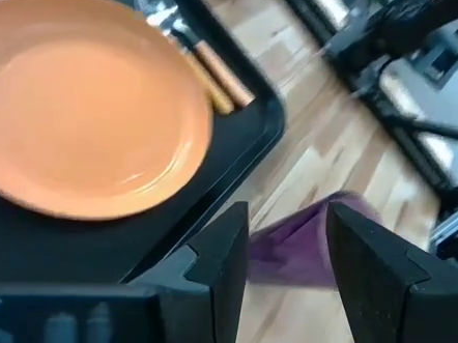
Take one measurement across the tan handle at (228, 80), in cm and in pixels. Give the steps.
Actual span ≈ 10.9 cm
Edges: (196, 44), (248, 103)
Apparent span = √((248 − 196)² + (103 − 44)²) = 79 px
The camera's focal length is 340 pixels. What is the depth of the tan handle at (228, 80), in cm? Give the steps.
Depth = focal length × actual span / apparent span = 340 × 10.9 / 79 = 46.9 cm
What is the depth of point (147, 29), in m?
0.405
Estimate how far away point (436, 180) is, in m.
0.727
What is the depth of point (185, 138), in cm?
39.9
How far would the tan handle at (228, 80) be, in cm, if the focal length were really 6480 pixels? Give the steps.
Depth = focal length × actual span / apparent span = 6480 × 10.9 / 79 = 894.1 cm
